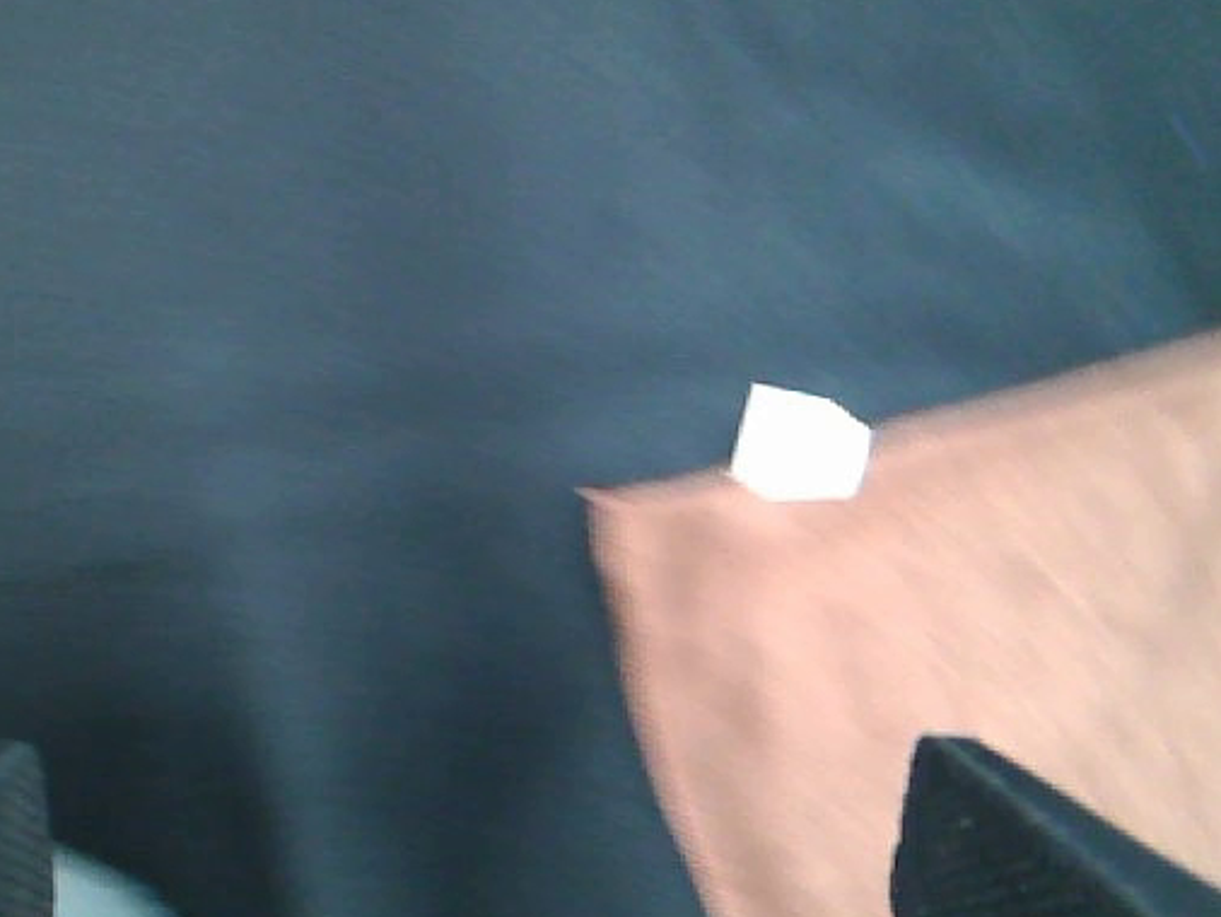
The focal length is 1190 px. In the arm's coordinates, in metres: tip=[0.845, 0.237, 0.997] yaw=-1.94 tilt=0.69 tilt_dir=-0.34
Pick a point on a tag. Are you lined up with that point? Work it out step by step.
Tag: pixel (797, 445)
Where the gripper would land if it went straight down: (466, 887)
Gap right in the picture ≈ 0.113 m
Gap up in the picture ≈ 0.149 m
Picture right, in the arm's axes = (cos(yaw), sin(yaw)) = (cos(-1.94), sin(-1.94)) = (-0.361, -0.933)
Picture up, in the arm's axes = (-sin(yaw), cos(yaw)) = (0.933, -0.361)
Move = gap right × picture right + gap up × picture up = 0.113 × (-0.361, -0.933) + 0.149 × (0.933, -0.361) = (0.098, -0.159) m
Goal = tip + move = (0.845, 0.237) + (0.098, -0.159) = (0.943, 0.078) m
Distance to move = √(0.098² + (-0.159)²) = 0.187 m
Lined up (within 0.02 m)? 0.187 ≥ 0.02, so no
